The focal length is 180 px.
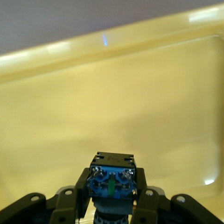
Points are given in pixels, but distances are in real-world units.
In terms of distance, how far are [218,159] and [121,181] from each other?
162 millimetres

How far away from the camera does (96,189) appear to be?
12.9cm

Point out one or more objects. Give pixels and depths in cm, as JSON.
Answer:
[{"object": "yellow button", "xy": [112, 179], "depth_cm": 12.9}, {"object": "yellow tray", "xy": [116, 93], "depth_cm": 19.2}]

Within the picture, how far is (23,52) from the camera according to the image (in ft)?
0.50

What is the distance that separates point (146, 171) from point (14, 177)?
0.17m

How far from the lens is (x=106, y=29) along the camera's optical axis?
168mm

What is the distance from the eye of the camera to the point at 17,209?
10.4 centimetres

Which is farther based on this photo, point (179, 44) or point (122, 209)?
point (179, 44)

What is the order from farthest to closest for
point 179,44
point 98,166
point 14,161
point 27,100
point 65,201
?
point 14,161, point 27,100, point 179,44, point 98,166, point 65,201

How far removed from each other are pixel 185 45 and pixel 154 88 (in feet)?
0.17

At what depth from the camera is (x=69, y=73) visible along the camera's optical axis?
185 millimetres

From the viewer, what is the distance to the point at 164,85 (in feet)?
0.61

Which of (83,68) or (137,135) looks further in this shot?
(137,135)

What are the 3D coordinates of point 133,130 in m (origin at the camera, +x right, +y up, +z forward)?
(0.025, -0.021, 0.208)

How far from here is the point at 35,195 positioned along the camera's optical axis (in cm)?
11.6

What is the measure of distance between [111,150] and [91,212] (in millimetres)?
101

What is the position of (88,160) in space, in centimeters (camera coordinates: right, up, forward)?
(-2.8, -5.9, 22.4)

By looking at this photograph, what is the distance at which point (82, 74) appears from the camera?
0.606 ft
